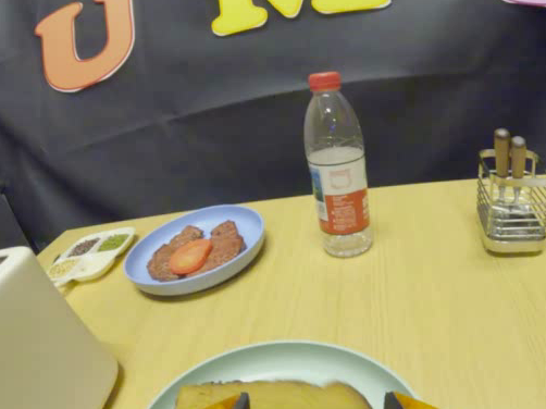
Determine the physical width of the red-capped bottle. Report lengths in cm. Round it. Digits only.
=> 6
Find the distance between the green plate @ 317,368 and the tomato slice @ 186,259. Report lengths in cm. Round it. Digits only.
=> 25
